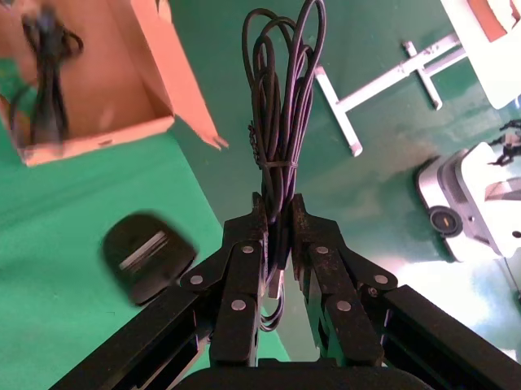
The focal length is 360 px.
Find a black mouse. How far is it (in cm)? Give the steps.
Location: (149, 255)
Edge pixels: (114, 276), (174, 229)
Apparent span = √((174 - 114)² + (276 - 229)²) = 76 px
Actual span ≈ 9.3 cm
Distance from the camera = focal length · actual span / apparent span = 360 · 9.3 / 76 = 44.1 cm
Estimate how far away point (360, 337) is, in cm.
7.7
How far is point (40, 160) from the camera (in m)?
0.404
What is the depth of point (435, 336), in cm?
8.0
